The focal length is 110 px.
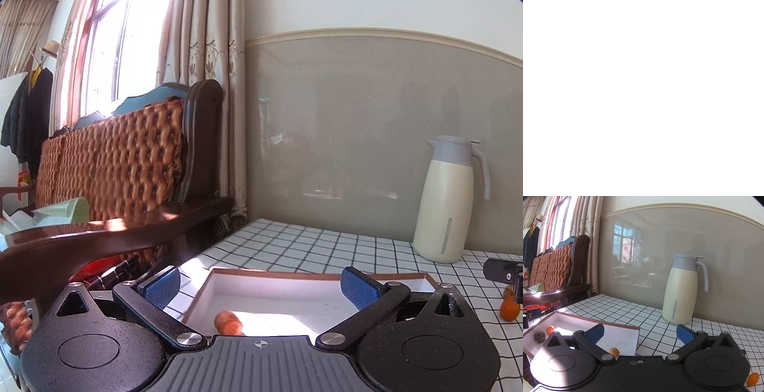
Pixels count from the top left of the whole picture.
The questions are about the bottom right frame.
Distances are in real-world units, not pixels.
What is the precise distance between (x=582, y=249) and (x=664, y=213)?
21.02 inches

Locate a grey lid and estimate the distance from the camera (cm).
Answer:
[684, 256], 35.4 cm

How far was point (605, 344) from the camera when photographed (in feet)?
0.945

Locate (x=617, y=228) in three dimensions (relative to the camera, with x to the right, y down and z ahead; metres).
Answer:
(-0.144, -0.429, 0.581)

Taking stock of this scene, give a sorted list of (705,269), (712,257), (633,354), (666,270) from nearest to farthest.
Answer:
1. (633,354)
2. (705,269)
3. (712,257)
4. (666,270)

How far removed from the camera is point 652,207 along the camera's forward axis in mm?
455

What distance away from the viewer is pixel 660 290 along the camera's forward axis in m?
0.562

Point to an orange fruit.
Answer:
(550,329)

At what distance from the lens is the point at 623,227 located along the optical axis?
563 mm

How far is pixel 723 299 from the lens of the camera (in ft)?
1.393

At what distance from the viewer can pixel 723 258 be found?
0.382 meters

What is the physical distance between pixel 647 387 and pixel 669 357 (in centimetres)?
2.4

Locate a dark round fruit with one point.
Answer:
(539, 336)

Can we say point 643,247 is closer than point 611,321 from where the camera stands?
No

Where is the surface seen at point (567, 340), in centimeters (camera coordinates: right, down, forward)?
(-5.7, 3.3, 7.0)

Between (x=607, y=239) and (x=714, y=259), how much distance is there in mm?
622

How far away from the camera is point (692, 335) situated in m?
0.093

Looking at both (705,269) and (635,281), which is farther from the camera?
(635,281)

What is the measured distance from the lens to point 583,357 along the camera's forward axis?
2.02 inches

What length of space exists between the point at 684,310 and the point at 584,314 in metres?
0.411

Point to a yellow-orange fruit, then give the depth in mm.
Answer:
(614, 352), 237 mm
